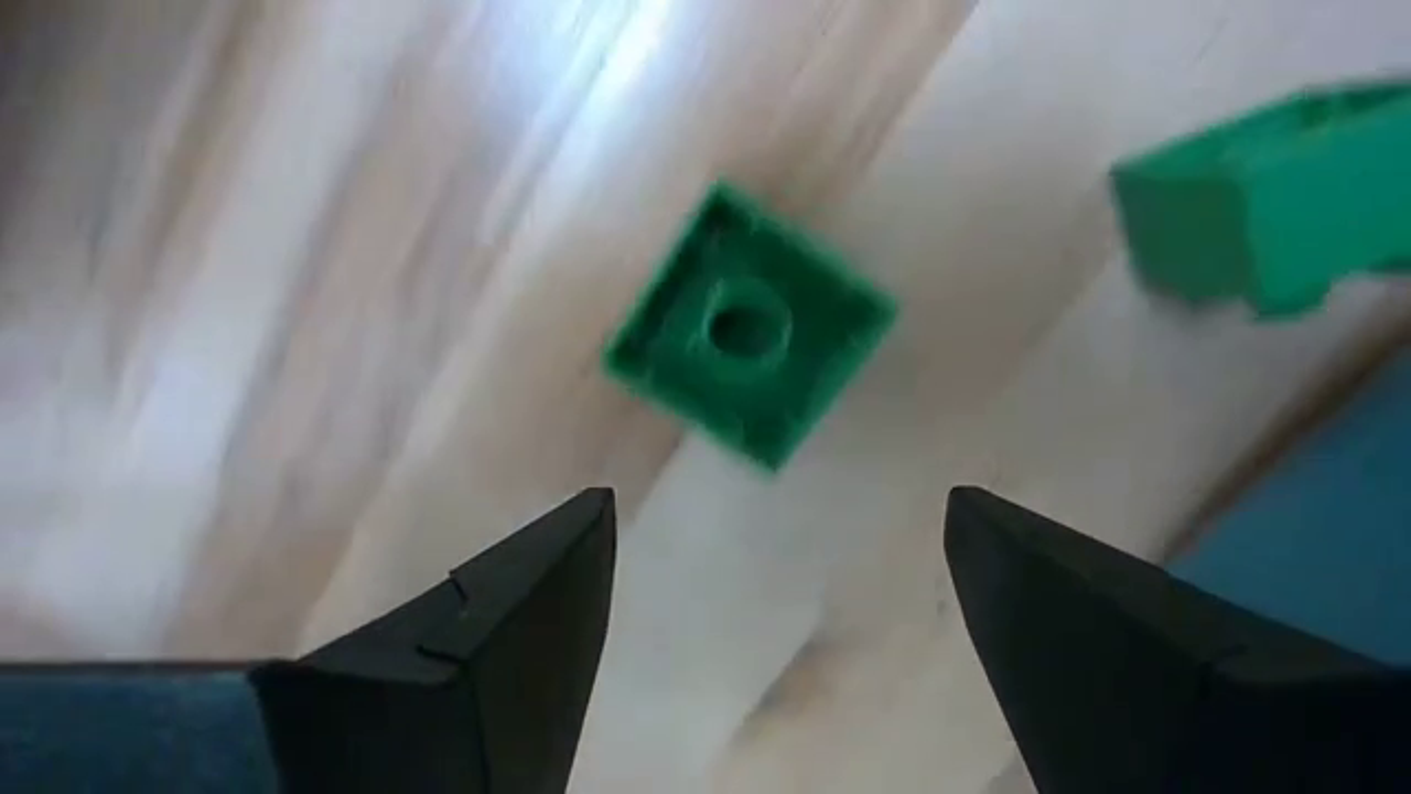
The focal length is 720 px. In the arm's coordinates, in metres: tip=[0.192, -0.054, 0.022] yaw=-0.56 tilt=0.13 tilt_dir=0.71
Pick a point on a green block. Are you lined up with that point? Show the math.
Green block: pixel (1266, 201)
Going straight down, the gripper lands at: (762, 478)
Gap right in the picture ≈ 0.059 m
Gap up in the picture ≈ 0.047 m
Picture right, in the arm's axes = (cos(yaw), sin(yaw)) = (cos(-0.56), sin(-0.56)) = (0.847, -0.531)
Picture up, in the arm's axes = (-sin(yaw), cos(yaw)) = (0.531, 0.847)
Move = gap right × picture right + gap up × picture up = 0.059 × (0.847, -0.531) + 0.047 × (0.531, 0.847) = (0.075, 0.008) m
Goal = tip + move = (0.192, -0.054) + (0.075, 0.008) = (0.267, -0.046) m
Distance to move = √(0.075² + 0.008²) = 0.075 m
Lined up (within 0.02 m)? 0.075 ≥ 0.02, so no
